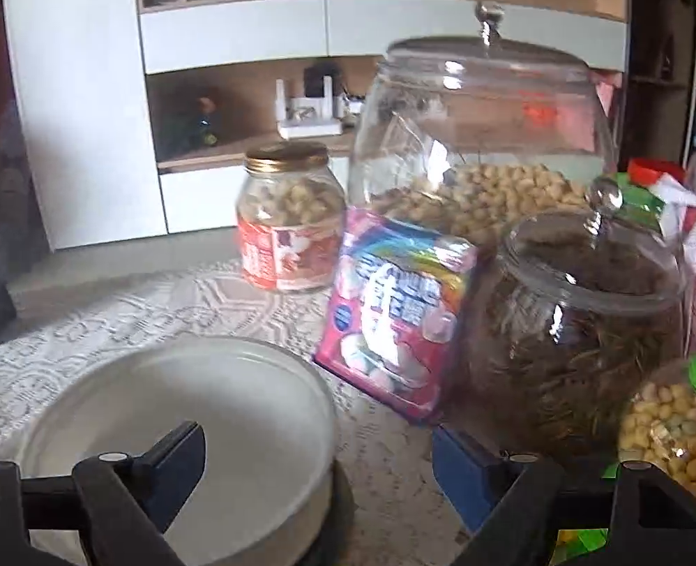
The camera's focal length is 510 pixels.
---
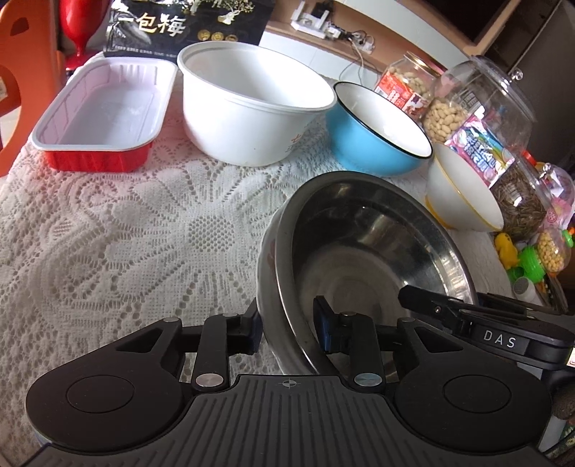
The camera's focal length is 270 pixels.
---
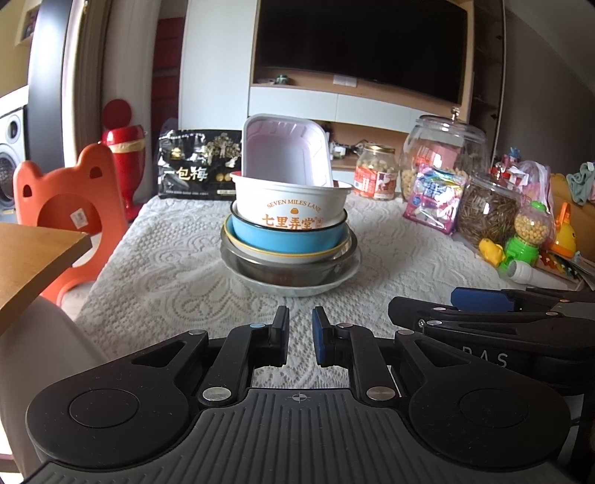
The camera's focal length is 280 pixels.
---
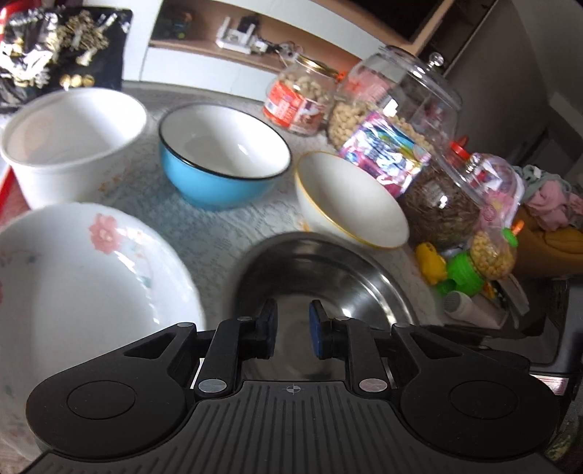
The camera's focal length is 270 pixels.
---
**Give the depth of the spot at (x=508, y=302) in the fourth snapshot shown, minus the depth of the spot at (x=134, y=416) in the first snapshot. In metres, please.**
0.225

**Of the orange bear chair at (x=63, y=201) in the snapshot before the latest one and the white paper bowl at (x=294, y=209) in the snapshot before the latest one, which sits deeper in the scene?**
orange bear chair

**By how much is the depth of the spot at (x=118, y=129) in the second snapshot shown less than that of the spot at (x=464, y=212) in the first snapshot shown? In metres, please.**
0.243

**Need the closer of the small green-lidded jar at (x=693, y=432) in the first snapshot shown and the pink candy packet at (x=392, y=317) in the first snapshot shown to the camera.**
small green-lidded jar

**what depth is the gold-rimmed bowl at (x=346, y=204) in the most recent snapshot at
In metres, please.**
0.366

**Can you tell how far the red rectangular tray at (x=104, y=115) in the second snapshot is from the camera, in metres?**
0.209

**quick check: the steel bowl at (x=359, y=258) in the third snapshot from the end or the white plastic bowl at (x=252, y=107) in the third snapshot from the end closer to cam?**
white plastic bowl

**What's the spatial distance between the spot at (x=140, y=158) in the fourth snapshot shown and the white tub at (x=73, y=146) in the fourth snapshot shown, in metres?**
0.090

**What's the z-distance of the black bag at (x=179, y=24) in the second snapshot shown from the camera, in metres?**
0.254

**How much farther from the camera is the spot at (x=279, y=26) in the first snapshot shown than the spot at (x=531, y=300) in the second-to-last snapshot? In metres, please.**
1.346

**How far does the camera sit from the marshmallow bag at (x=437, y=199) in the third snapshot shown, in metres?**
0.573

